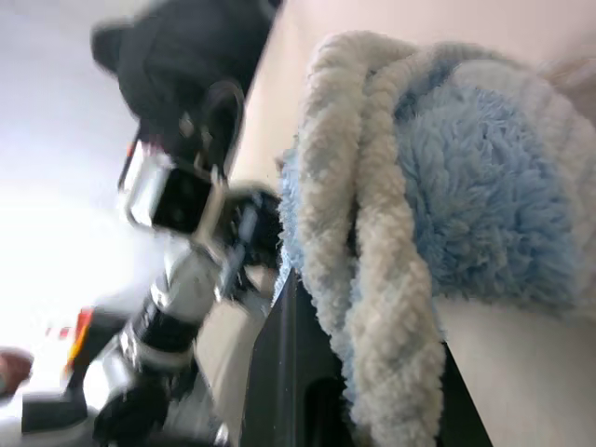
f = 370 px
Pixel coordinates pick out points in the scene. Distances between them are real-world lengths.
### Straight-line distance, the point at (354, 70) to the point at (128, 330)? Reply in plain English.
The Euclidean distance from the point at (354, 70) to the point at (128, 330) measures 34.8 cm.

### Please report the distance between the lens and the point at (316, 331). Reply in plain English.
The camera sees the point at (316, 331) at a depth of 6.1 cm.

### From this vantage point, how far off is the point at (533, 223)? Reply in plain English.
The point at (533, 223) is at a depth of 7.0 cm.

### Guess how far the point at (589, 302) is from the lens. Reply in plain English.
The range from the camera to the point at (589, 302) is 6.8 cm.

### Between the point at (589, 302) and the point at (533, 223), how far is it? Reply in plain English.
The actual distance between the point at (533, 223) and the point at (589, 302) is close to 1.7 cm.

### distance camera the point at (354, 70)
Reply in plain English.
The distance between the lens and the point at (354, 70) is 6.9 cm.

### I'm trying to tell which is farther from the camera, the point at (417, 137) or the point at (128, 330). Reply in plain English.
In terms of distance to the camera, between the point at (417, 137) and the point at (128, 330) the larger belongs to the point at (128, 330).

